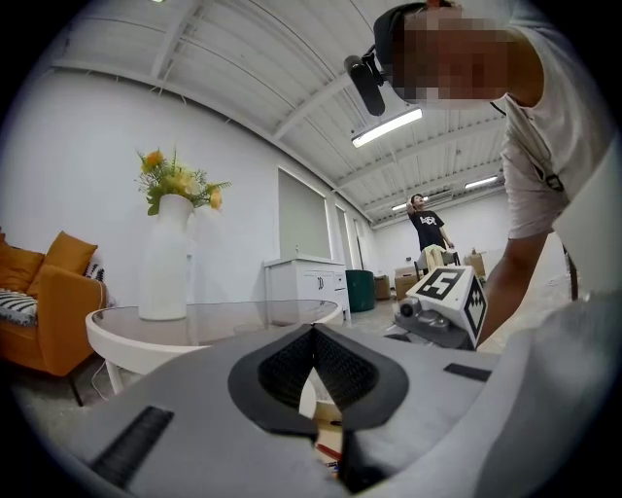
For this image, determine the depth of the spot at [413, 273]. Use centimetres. Around 286.9 cm.
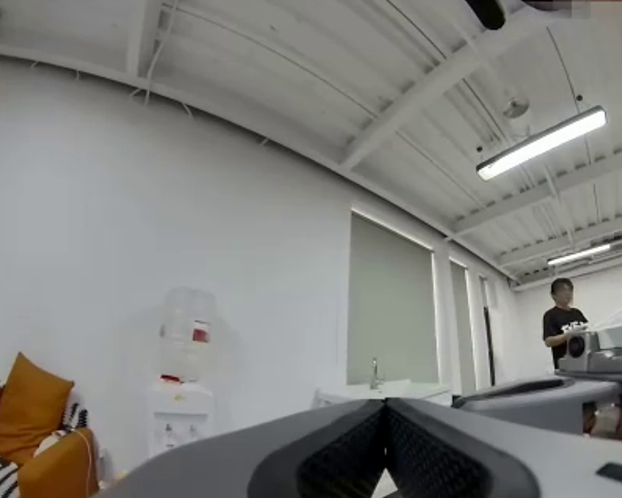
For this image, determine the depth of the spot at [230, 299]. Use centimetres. Around 157.0 cm.
